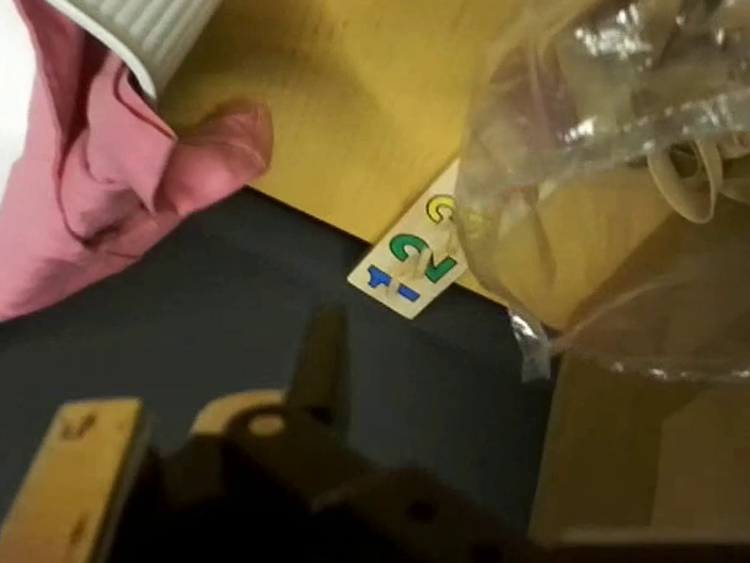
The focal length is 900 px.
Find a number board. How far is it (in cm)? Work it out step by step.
Location: (408, 258)
Edge pixels: (399, 219), (462, 277)
Apparent size = √((462 − 399)² + (277 − 219)²) = 86 px
True size ≈ 5.6 cm
Distance from the camera = focal length × true size ÷ apparent size = 900 × 5.6 ÷ 86 = 58.6 cm
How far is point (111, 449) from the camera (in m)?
0.107
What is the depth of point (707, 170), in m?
0.303
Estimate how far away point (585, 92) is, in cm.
20.0
